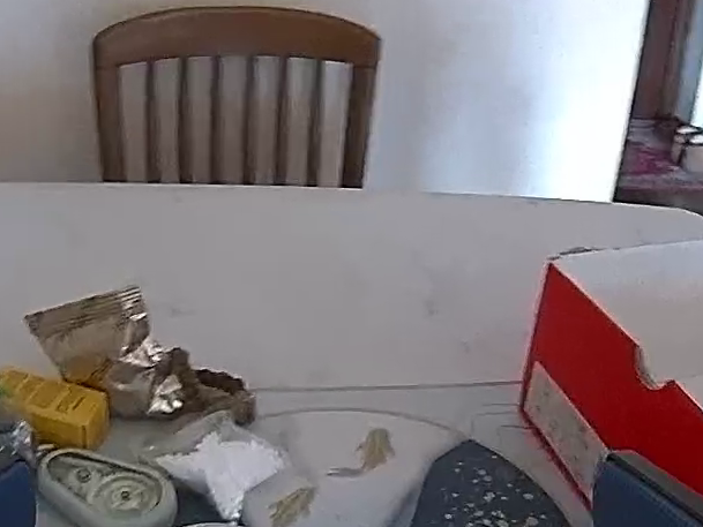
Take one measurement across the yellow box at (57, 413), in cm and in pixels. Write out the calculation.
Physical size: about 5.8 cm
Edges: (6, 400), (108, 426)
Size in the image = sqrt((108 - 6)^2 + (426 - 400)^2) = 105 px
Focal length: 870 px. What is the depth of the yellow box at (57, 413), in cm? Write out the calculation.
Depth = focal length * physical size / size in the image = 870 * 5.8 / 105 = 48.1 cm
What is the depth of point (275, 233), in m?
0.72
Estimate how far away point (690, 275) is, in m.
0.51
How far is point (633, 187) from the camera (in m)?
2.82
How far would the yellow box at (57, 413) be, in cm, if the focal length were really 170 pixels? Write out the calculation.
Depth = focal length * physical size / size in the image = 170 * 5.8 / 105 = 9.4 cm
